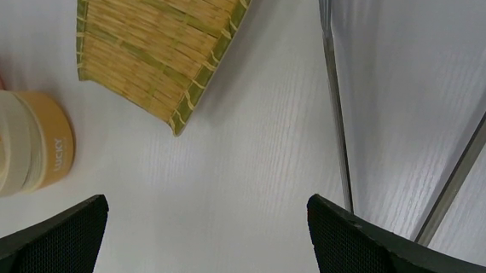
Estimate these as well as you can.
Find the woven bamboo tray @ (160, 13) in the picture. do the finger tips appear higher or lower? Lower.
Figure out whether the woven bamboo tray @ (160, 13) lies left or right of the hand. Left.
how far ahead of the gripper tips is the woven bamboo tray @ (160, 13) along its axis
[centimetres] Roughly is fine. Approximately 20 cm.
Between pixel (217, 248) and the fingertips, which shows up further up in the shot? The fingertips.
